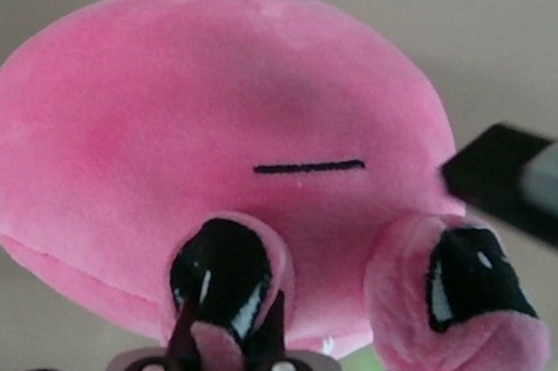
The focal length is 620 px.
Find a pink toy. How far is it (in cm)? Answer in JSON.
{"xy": [237, 147], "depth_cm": 18.3}
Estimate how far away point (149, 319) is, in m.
0.178
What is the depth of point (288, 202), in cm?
17.9
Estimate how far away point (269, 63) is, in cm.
19.4
